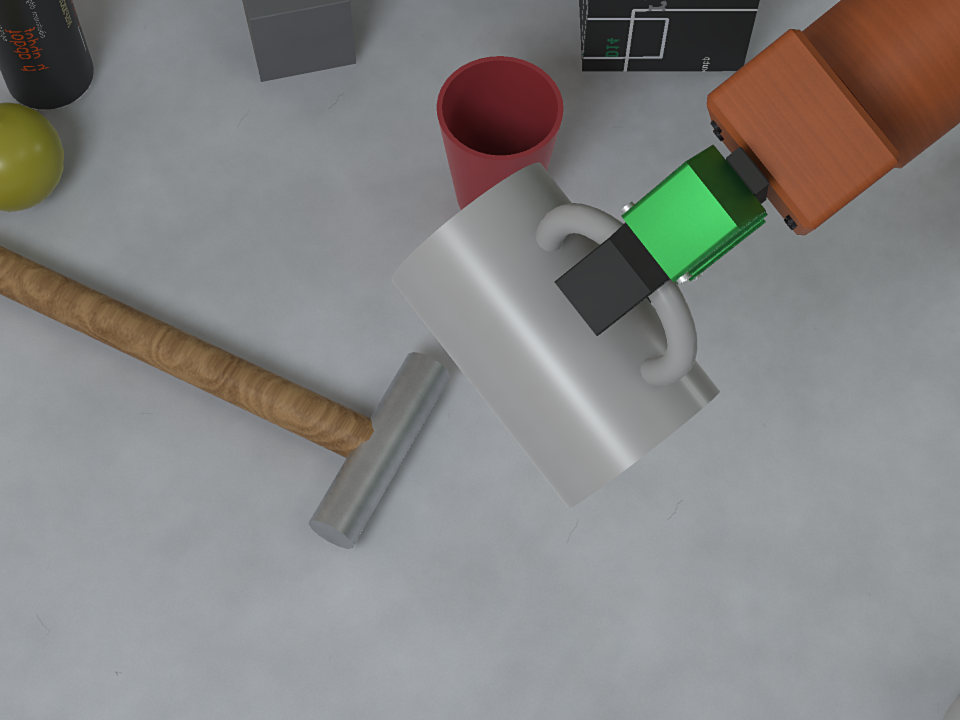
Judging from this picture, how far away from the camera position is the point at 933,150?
0.987m

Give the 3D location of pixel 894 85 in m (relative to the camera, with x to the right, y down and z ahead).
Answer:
(0.132, -0.088, 0.525)

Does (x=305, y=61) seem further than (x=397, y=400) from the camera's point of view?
Yes

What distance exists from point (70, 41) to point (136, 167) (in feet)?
0.267

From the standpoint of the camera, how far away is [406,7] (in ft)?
3.390

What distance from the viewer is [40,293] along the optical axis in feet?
2.986

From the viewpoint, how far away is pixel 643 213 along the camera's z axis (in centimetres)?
49.8

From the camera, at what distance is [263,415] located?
88.7cm

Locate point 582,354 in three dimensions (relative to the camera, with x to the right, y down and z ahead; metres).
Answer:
(0.034, -0.002, 0.551)

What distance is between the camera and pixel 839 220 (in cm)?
96.4

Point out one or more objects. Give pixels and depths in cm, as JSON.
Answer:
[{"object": "hammer", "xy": [253, 389], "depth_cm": 88.3}]

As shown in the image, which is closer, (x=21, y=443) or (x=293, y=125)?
(x=21, y=443)

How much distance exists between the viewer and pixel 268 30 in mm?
965

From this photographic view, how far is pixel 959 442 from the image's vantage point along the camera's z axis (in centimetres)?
89.9

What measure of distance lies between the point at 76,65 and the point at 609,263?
0.553 metres

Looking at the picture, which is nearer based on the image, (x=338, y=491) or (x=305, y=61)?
(x=338, y=491)

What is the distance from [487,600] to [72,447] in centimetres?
24.1

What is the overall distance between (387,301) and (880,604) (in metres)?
0.317
